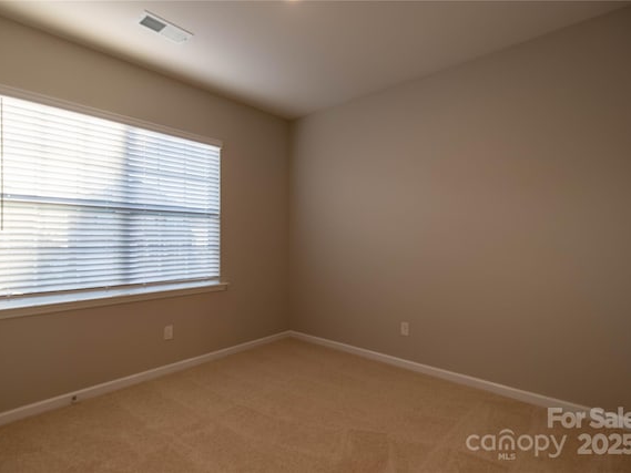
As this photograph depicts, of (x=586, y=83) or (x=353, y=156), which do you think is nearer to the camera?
(x=586, y=83)

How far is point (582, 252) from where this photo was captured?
2.44 metres

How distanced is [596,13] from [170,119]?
3.29 m

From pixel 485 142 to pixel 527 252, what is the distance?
0.93m

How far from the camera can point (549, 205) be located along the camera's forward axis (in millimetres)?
2563

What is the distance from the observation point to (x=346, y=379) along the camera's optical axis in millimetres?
3035

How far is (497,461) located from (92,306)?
2.89 m

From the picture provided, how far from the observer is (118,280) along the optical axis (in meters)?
2.85

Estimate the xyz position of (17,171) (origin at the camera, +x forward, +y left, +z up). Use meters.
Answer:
(2.32, 2.04, 0.45)

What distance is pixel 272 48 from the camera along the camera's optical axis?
2.66 m

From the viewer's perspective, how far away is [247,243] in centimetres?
385

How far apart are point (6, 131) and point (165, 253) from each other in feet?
4.70

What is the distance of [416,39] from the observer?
2.58m

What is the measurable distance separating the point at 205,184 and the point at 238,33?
4.87ft

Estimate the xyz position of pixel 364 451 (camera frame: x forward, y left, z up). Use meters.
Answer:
(2.02, -0.28, -1.25)

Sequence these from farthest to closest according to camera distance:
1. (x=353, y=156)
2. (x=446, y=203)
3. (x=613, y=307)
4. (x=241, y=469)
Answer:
(x=353, y=156), (x=446, y=203), (x=613, y=307), (x=241, y=469)

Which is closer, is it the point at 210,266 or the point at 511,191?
the point at 511,191

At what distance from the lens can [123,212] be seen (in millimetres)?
2878

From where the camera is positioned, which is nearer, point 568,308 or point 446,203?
point 568,308

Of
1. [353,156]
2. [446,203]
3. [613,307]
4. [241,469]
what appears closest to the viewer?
[241,469]

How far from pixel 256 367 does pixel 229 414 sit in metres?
0.89

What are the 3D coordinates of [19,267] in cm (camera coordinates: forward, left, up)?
(234, 204, -21)

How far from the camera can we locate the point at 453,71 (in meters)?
3.01
